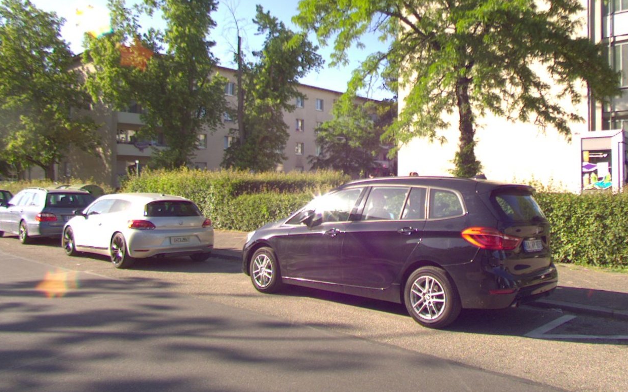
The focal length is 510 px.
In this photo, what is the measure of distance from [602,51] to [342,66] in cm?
820

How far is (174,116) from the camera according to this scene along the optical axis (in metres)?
38.2

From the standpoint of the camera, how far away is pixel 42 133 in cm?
3791

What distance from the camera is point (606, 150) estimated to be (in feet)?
34.9

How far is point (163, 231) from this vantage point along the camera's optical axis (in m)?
9.59

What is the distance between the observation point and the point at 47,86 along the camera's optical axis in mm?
39657

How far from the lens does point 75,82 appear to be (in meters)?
44.4

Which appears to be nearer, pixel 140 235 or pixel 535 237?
pixel 535 237

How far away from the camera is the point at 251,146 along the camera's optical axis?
123 feet

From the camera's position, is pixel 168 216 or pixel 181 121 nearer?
pixel 168 216

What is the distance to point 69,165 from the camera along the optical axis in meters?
51.7

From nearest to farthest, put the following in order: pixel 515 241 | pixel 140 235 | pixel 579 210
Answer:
pixel 515 241 → pixel 579 210 → pixel 140 235

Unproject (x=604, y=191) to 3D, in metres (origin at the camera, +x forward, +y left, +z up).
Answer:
(8.84, -5.34, 0.07)

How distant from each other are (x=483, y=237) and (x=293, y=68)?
105 feet

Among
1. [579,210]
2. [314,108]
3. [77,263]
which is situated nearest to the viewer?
[579,210]

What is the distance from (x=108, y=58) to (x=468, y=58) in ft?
96.4

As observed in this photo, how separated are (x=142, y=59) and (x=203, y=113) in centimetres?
606

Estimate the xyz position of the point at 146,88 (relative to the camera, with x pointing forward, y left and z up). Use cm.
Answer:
(3822, 1221, 775)

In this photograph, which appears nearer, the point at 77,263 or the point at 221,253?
the point at 77,263

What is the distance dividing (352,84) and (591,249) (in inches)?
342

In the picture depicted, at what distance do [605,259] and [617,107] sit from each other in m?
11.0

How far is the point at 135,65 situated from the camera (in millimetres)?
38684

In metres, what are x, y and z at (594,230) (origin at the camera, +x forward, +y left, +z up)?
(8.51, -4.93, -0.59)
